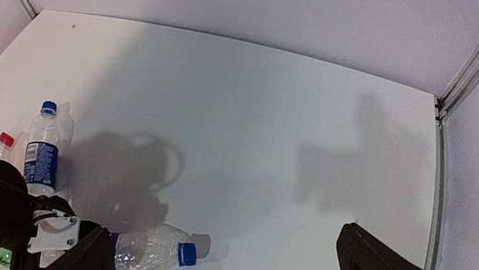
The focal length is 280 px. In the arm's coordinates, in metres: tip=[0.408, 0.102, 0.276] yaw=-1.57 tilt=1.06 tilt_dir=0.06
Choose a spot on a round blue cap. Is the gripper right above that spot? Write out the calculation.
Round blue cap: at (186, 248)
Where the gripper would land: (247, 267)
Offset right in the image ~ -0.071 m
Offset up in the image ~ 0.023 m
Image right, in the arm's axes = (cos(yaw), sin(yaw)) = (cos(-1.57), sin(-1.57)) = (0.001, -1.000)
Image up, in the arm's axes = (-sin(yaw), cos(yaw)) = (1.000, 0.001)
Move = offset right * image right + offset up * image up = -0.071 * (0.001, -1.000) + 0.023 * (1.000, 0.001) = (0.023, 0.071) m
Goal = tip + move = (0.408, 0.102) + (0.023, 0.071) = (0.431, 0.173) m
Length of the move = sqrt(0.023**2 + 0.071**2) = 0.075 m
Lined up (within 0.02 m)? 0.075 >= 0.02, so no
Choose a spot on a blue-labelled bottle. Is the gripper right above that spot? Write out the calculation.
Blue-labelled bottle: at (41, 155)
Where the gripper would land: (247, 267)
Offset right in the image ~ -0.319 m
Offset up in the image ~ 0.144 m
Image right, in the arm's axes = (cos(yaw), sin(yaw)) = (cos(-1.57), sin(-1.57)) = (0.001, -1.000)
Image up, in the arm's axes = (-sin(yaw), cos(yaw)) = (1.000, 0.001)
Move = offset right * image right + offset up * image up = -0.319 * (0.001, -1.000) + 0.144 * (1.000, 0.001) = (0.144, 0.319) m
Goal = tip + move = (0.408, 0.102) + (0.144, 0.319) = (0.552, 0.421) m
Length of the move = sqrt(0.144**2 + 0.319**2) = 0.350 m
Lined up (within 0.02 m)? 0.350 >= 0.02, so no
